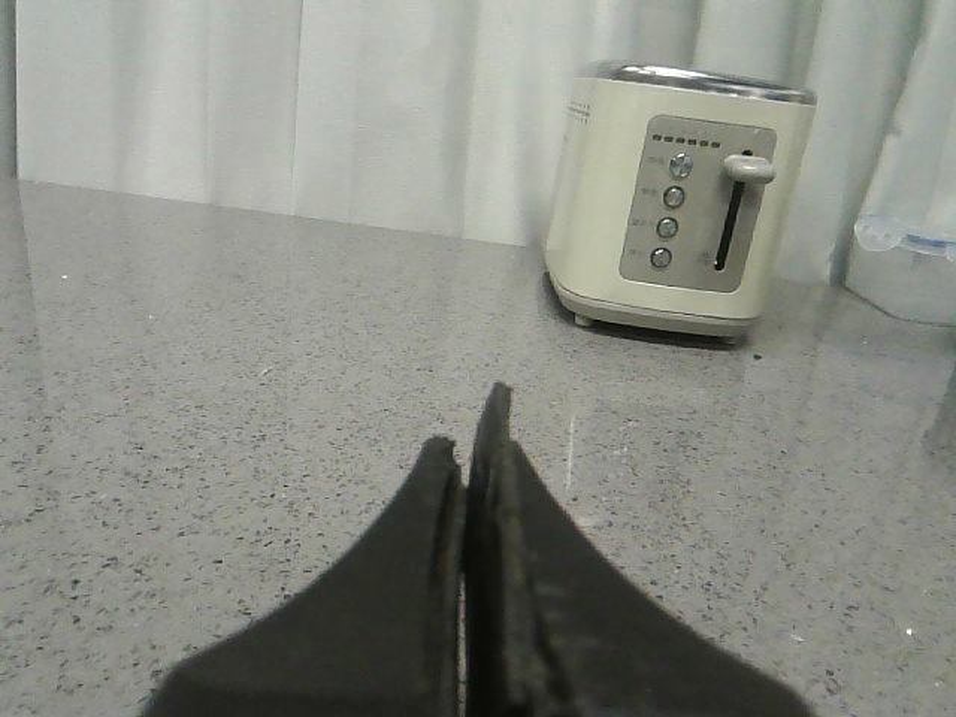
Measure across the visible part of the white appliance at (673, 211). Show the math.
Physical size ≈ 16.8 cm
Endpoints: (654, 328), (698, 72)
Size in the image = √((698 - 654)² + (328 - 72)²) = 260 px
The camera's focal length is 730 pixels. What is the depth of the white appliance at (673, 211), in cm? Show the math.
Depth = focal length × physical size / size in the image = 730 × 16.8 / 260 = 47.2 cm
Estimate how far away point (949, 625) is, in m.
0.265
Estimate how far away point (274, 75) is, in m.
0.715
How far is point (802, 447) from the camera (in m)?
0.389
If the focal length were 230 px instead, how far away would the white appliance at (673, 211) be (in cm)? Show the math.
Depth = focal length × physical size / size in the image = 230 × 16.8 / 260 = 14.9 cm
